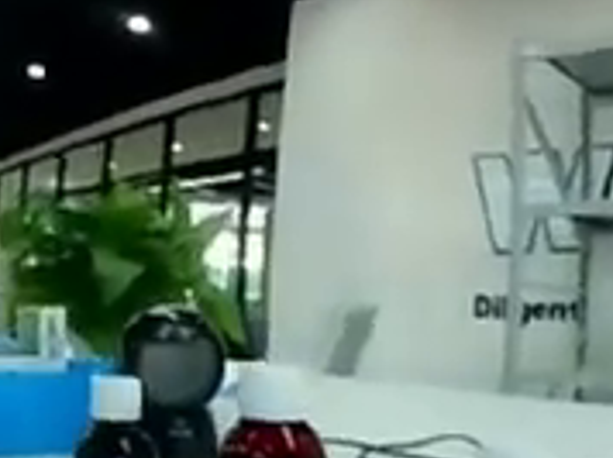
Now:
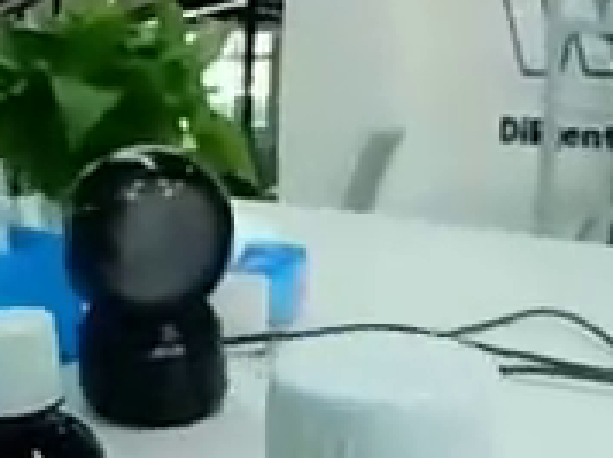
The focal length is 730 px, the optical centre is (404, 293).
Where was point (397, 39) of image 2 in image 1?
[379, 220]
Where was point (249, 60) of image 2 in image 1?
[244, 233]
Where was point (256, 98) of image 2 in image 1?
[249, 270]
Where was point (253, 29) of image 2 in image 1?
[248, 202]
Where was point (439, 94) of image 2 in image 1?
[415, 271]
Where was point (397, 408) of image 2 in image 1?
[269, 372]
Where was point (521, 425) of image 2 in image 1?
out of view
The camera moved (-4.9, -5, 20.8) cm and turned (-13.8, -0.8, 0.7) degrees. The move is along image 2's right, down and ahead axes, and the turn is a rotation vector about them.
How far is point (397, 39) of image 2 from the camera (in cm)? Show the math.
Same point in image 1: (379, 220)
Lens distortion: too large to triangulate
Depth: about 296.0 cm
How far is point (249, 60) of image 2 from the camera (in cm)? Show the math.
Same point in image 1: (244, 233)
Lens distortion: too large to triangulate
Depth: about 438.1 cm
